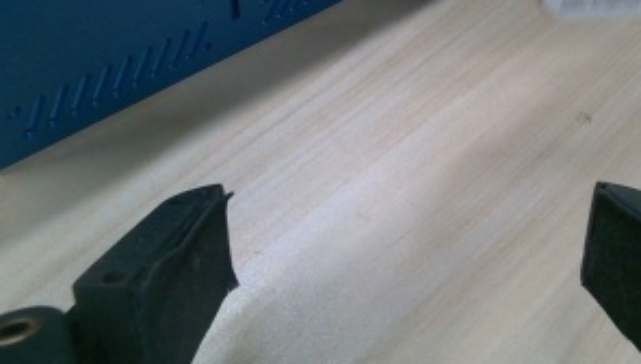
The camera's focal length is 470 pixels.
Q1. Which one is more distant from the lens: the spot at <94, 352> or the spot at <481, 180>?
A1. The spot at <481, 180>.

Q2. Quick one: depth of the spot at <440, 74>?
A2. 18.1 centimeters.

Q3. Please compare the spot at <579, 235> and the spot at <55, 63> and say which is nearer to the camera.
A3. The spot at <55, 63>.

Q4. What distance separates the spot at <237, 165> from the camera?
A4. 15.4 centimeters.

